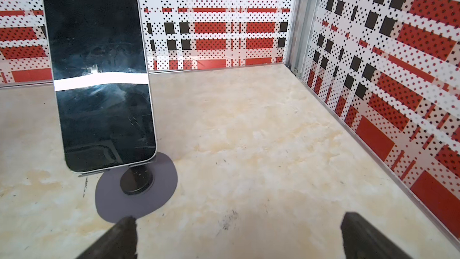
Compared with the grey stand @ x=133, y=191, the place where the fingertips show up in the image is lower.
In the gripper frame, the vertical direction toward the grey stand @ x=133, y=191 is down.
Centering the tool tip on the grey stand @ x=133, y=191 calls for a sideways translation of 11.2 cm to the left.
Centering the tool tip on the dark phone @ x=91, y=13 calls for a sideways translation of 12.6 cm to the left.
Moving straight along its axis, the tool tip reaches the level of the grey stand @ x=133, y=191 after 10.3 cm.
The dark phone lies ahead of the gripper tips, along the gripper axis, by 13.2 cm.
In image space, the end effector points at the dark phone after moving up.
